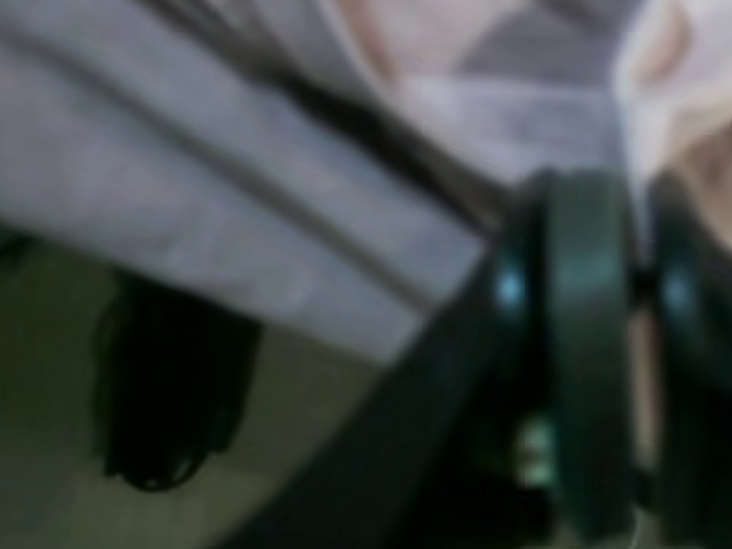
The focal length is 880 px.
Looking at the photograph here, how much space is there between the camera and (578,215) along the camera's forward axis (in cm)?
9.6

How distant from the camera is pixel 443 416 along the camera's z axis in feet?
0.259

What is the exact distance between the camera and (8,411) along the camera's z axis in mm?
967

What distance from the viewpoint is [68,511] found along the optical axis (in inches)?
38.97

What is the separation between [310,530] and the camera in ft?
0.227

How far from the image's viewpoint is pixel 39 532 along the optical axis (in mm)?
1000

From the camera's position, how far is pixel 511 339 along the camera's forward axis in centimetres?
9.2
